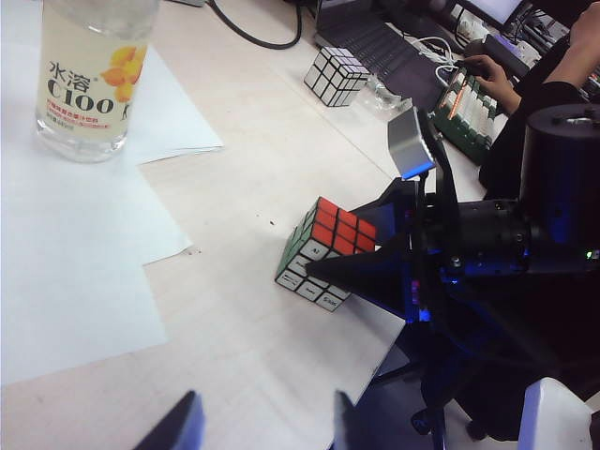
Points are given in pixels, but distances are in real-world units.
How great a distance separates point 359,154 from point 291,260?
10.72 inches

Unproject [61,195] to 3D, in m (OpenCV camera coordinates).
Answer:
(-0.172, -0.021, 0.298)

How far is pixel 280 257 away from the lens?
0.366 meters

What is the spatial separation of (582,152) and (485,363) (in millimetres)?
627

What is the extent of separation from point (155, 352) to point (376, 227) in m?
0.201

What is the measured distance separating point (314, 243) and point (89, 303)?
15.2 centimetres

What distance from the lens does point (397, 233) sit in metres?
0.360

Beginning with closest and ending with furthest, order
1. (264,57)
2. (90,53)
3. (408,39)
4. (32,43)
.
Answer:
(90,53), (32,43), (264,57), (408,39)

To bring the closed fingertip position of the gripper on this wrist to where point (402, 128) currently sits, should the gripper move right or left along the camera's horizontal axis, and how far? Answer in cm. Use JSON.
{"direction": "right", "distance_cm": 7.0}

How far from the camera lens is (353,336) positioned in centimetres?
34.9

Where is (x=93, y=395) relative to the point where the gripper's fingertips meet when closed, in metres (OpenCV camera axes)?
(-0.106, 0.053, 0.135)

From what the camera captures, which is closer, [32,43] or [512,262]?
[512,262]

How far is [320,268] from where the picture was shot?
1.049 feet

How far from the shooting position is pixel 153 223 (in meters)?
0.322

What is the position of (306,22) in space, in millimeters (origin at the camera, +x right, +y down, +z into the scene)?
(-4, -376, 787)

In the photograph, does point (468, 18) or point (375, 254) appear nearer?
point (375, 254)

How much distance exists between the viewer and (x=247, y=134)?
1.513 feet

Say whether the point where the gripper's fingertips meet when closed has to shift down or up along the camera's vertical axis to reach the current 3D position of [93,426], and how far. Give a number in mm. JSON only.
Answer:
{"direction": "down", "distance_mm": 66}

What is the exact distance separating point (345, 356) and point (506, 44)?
149.0cm

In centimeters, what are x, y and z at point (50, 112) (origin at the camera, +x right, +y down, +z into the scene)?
(-17.9, -7.9, 29.6)

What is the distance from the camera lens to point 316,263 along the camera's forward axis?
321mm

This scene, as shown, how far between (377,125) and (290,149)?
0.219 m

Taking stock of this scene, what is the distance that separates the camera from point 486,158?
711 millimetres

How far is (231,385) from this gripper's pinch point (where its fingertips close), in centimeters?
19.1

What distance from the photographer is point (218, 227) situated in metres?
0.353

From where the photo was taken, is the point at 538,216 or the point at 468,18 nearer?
the point at 538,216

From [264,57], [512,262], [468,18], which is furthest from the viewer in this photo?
[468,18]
